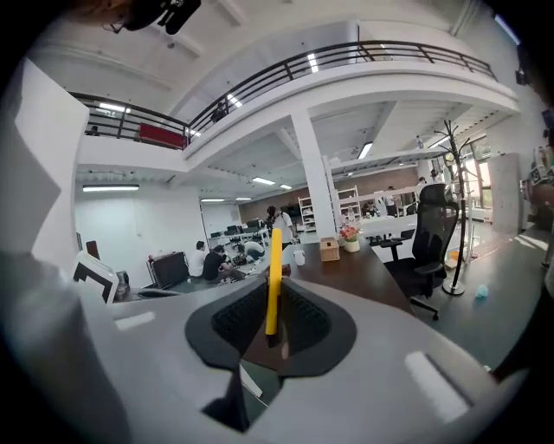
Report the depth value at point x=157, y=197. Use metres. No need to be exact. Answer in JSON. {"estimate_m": 2.56}
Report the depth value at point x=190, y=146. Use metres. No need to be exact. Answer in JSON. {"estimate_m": 1.98}
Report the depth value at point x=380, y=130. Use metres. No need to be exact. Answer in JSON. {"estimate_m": 1.79}
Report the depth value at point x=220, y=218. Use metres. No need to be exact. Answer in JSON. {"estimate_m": 5.28}
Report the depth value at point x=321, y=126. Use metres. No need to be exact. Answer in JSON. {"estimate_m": 1.95}
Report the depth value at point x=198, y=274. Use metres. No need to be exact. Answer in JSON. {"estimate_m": 2.46}
